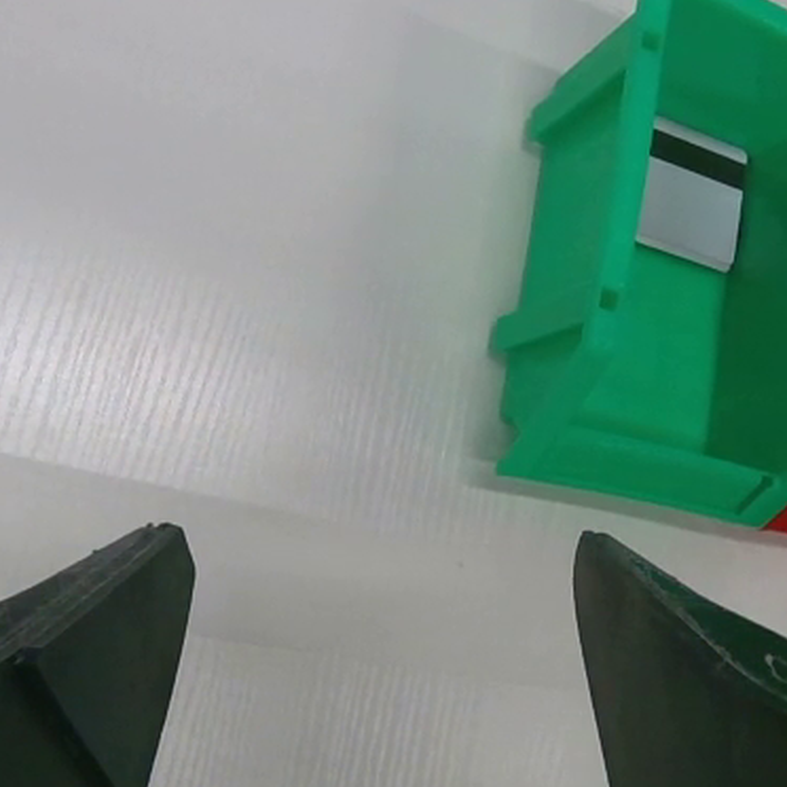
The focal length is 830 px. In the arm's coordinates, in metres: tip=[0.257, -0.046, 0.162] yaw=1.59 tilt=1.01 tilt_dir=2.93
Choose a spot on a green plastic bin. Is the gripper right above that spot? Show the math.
Green plastic bin: pixel (680, 383)
Where the gripper would land: (243, 524)
Offset right in the image ≈ 0.187 m
Offset up in the image ≈ 0.061 m
Image right, in the arm's axes = (cos(yaw), sin(yaw)) = (cos(1.59), sin(1.59)) = (-0.019, 1.000)
Image up, in the arm's axes = (-sin(yaw), cos(yaw)) = (-1.000, -0.019)
Move = offset right · image right + offset up · image up = 0.187 · (-0.019, 1.000) + 0.061 · (-1.000, -0.019) = (-0.065, 0.186) m
New position = tip + move = (0.257, -0.046) + (-0.065, 0.186) = (0.192, 0.140) m
Length of the move = √((-0.065)² + 0.186²) = 0.197 m
Lined up (within 0.02 m)? 0.197 ≥ 0.02, so no
